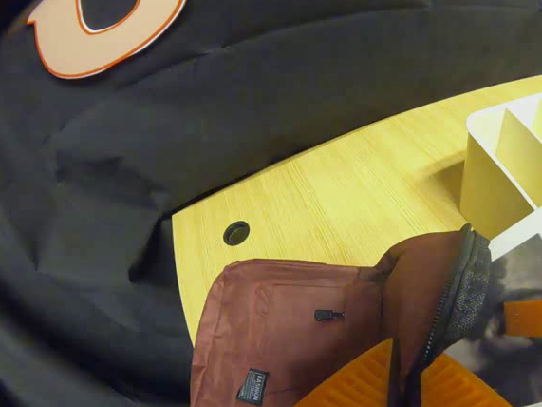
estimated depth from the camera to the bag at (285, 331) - 33.7 centimetres
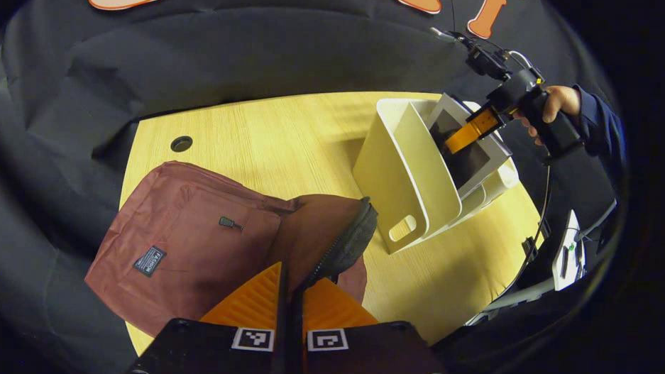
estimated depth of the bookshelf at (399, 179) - 36.1 centimetres
